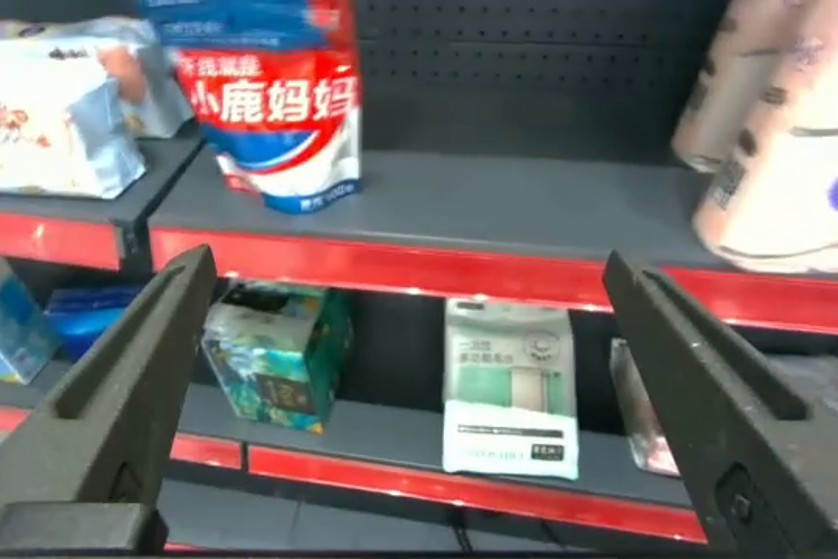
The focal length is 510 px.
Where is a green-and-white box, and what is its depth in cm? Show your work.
Location: (511, 429)
Edges: (446, 388), (573, 390)
Span in the image = √((573 - 446)² + (390 - 388)²) = 127 px
Real span ≈ 16.2 cm
Depth = focal length · real span / span in the image = 510 · 16.2 / 127 = 65.1 cm
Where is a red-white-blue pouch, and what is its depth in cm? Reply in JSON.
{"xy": [267, 52], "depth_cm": 36.0}
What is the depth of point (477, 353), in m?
0.676
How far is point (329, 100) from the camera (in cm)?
37.8
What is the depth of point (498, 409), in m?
0.653
